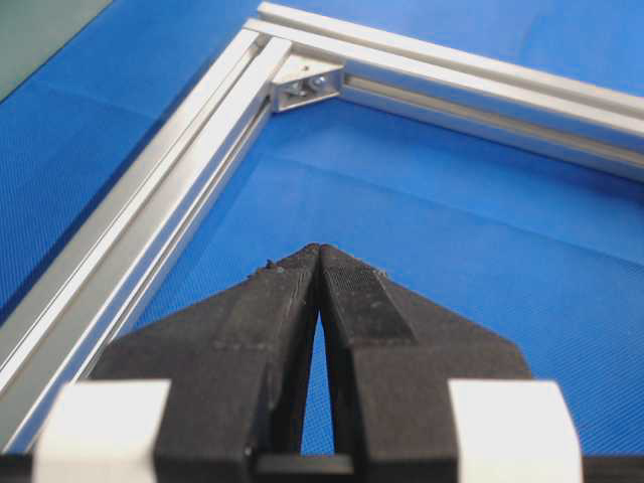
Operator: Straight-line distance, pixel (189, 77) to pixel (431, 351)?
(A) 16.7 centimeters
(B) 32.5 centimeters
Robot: B
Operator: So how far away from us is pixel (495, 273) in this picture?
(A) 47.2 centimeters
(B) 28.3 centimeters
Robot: B
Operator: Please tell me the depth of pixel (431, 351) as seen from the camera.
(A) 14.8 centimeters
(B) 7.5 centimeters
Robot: B
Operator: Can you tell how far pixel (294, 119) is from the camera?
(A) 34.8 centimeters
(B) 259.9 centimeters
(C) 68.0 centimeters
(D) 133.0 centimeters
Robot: A
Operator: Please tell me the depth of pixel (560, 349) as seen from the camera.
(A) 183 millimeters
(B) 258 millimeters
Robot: B
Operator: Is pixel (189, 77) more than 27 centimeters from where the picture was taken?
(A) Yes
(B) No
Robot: A
